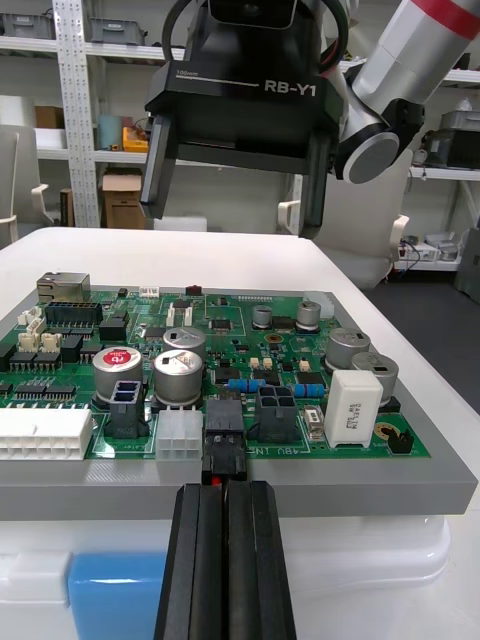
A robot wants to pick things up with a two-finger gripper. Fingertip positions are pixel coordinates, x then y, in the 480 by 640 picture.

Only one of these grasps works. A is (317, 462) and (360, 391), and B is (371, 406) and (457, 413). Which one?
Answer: A

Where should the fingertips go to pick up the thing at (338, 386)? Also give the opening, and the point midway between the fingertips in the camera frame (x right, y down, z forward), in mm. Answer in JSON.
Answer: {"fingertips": [[284, 401], [418, 447]], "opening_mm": 46, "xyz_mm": [38, 36, 134]}

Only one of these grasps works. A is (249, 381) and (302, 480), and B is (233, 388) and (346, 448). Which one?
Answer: A

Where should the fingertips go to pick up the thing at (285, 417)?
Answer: [[249, 375], [312, 491]]

